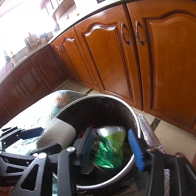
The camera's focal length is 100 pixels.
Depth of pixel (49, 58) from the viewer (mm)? The depth is 1282 millimetres.
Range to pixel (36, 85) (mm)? About 1316 millimetres from the camera.
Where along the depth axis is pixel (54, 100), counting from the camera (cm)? Its depth is about 34.9 centimetres.
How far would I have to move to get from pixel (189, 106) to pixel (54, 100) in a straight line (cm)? Around 59.8 centimetres, point to point.
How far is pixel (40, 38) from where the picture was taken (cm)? 129.7 centimetres from the camera.
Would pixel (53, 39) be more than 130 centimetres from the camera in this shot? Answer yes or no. No.
